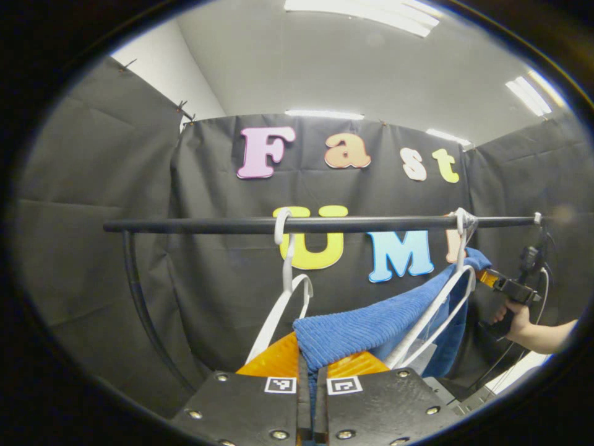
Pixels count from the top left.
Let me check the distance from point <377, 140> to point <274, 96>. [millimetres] 1809
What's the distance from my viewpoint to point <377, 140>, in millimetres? 986
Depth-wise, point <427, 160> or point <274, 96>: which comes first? point <427, 160>
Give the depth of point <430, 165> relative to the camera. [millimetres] 969
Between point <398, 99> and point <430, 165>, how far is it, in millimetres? 1760
